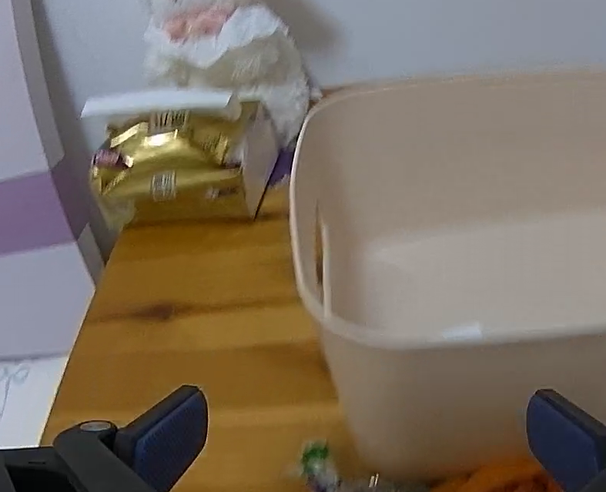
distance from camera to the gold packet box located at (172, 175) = 17.2 inches
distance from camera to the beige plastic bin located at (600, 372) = 7.0 inches
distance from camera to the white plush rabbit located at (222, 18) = 18.6 inches
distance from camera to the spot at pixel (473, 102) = 12.9 inches
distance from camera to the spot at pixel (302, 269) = 8.2 inches
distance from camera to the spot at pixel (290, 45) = 20.7 inches
